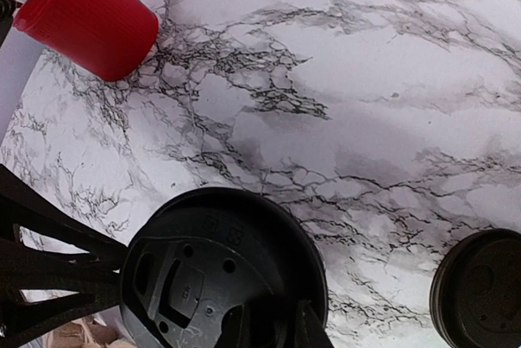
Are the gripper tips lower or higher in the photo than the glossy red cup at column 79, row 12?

Lower

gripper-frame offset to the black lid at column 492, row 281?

Right by 13.7 cm, down by 3.6 cm, forward by 3.2 cm

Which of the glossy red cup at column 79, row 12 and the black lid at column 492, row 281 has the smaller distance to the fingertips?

The black lid

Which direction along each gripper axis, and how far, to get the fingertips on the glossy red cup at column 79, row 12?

Left by 17.9 cm, up by 12.5 cm, forward by 19.7 cm

